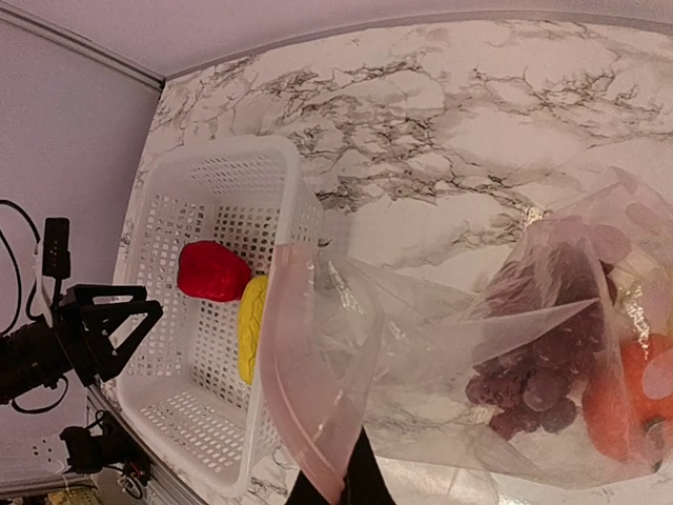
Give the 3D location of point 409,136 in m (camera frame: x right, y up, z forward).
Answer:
(0.084, 0.116, 0.355)

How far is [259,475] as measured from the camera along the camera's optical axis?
393 mm

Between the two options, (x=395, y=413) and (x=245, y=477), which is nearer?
(x=245, y=477)

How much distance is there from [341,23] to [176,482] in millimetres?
753

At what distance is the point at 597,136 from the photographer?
251mm

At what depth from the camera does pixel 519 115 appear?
11.60 inches

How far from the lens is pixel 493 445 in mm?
264

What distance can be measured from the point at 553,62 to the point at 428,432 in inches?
14.89

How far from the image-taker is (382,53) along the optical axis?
0.39 m

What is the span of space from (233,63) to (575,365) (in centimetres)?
62.6

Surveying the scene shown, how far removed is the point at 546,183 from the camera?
27.6cm

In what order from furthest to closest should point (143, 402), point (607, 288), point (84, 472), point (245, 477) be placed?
1. point (84, 472)
2. point (143, 402)
3. point (245, 477)
4. point (607, 288)

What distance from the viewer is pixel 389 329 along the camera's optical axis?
0.32m

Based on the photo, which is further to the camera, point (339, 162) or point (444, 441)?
point (339, 162)

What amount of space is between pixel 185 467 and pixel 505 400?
0.32m

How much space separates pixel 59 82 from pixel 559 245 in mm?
875

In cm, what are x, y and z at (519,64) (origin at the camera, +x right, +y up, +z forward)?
(19.3, 18.6, 29.8)

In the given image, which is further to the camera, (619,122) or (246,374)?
(246,374)

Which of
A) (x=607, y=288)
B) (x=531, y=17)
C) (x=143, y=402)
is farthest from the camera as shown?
(x=143, y=402)

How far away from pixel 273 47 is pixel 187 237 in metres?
0.32

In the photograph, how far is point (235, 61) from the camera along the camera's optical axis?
54.6 centimetres

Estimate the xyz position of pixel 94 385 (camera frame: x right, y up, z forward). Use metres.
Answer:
(-0.553, -0.322, 0.694)

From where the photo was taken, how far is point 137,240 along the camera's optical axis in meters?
0.43
